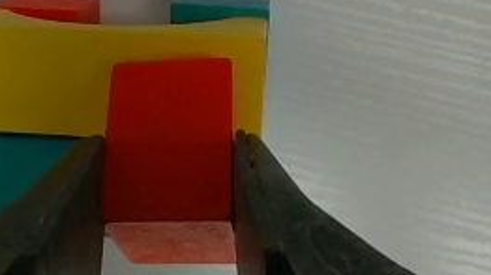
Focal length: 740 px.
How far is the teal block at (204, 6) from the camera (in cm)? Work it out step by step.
Physical size ≈ 2.5 cm
Edge pixels: (169, 6), (268, 6)
Size in the image = 268 - 169 = 99 px
Distance = focal length * physical size / size in the image = 740 * 2.5 / 99 = 18.7 cm
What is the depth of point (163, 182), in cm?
14.7
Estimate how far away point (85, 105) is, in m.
0.170
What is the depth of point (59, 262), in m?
0.090
